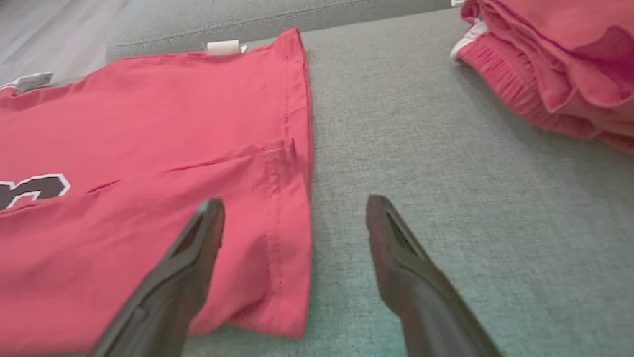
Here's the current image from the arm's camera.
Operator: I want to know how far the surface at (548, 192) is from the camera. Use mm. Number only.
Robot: 162
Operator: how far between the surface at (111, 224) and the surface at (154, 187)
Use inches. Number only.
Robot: 1.0
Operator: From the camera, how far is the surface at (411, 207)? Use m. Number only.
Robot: 0.162
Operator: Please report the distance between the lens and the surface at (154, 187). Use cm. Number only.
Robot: 16.5
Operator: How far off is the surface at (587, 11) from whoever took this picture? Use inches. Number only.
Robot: 7.6
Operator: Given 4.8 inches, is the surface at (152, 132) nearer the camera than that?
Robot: No
